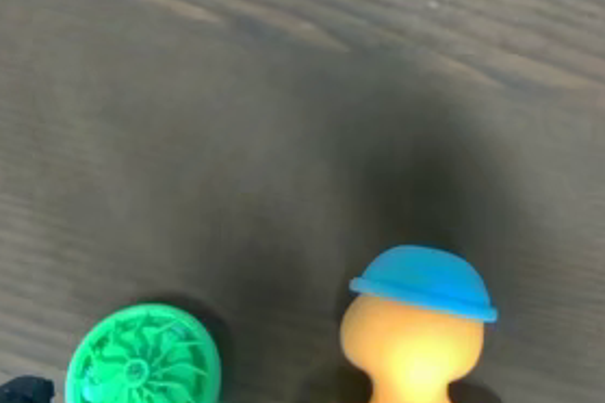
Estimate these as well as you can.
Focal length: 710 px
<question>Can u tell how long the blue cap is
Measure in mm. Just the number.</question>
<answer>43</answer>
